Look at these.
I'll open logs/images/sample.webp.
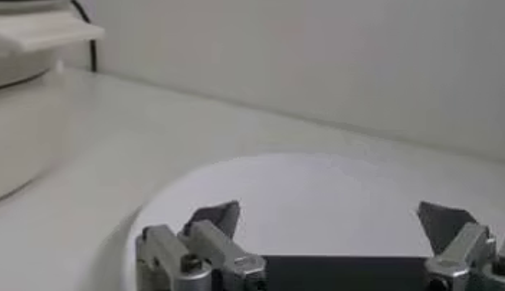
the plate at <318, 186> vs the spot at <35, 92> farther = plate at <318, 186>
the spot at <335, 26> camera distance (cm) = 58.2
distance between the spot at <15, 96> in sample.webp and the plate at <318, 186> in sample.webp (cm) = 25.0
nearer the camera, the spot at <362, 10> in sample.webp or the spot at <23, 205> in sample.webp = spot at <23, 205> in sample.webp
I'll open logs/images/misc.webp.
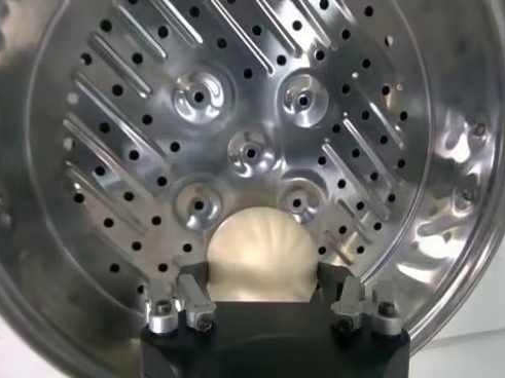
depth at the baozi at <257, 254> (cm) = 22.2
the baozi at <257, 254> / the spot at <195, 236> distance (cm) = 5.3
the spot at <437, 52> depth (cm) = 21.6
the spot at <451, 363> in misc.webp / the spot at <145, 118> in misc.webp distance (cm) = 50.8
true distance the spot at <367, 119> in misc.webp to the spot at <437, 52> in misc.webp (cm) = 6.1
